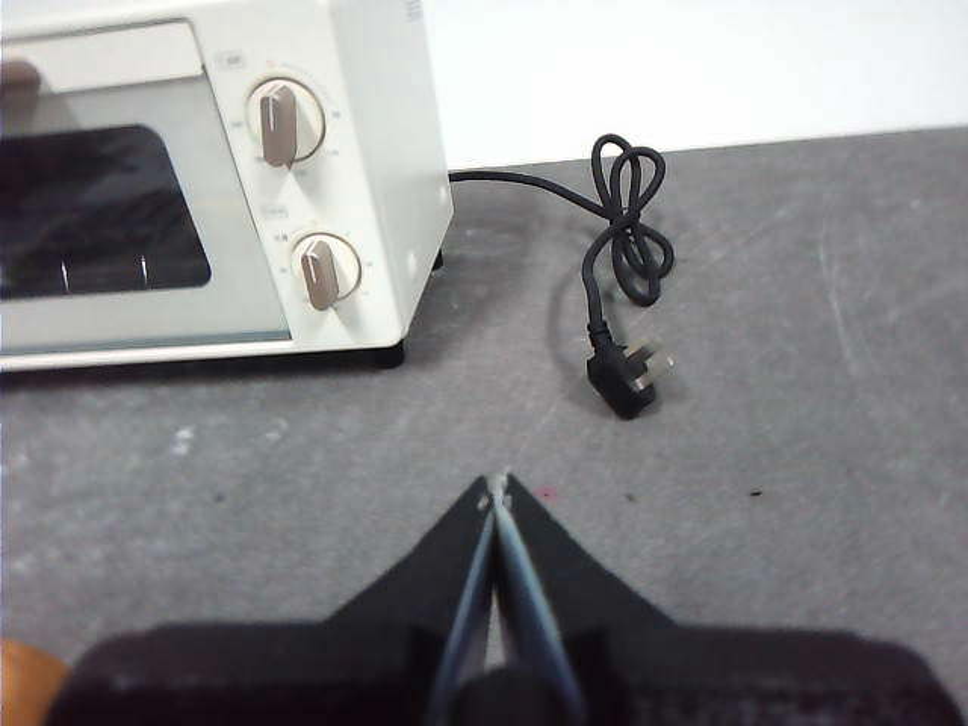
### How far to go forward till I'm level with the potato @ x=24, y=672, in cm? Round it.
Around 4 cm to go.

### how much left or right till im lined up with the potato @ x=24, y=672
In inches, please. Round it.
My estimate is 5 in left.

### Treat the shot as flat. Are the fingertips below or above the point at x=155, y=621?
In the shot, the fingertips are above the point at x=155, y=621.

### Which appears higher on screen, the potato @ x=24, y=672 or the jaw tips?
In the photo, the jaw tips appear higher than the potato @ x=24, y=672.

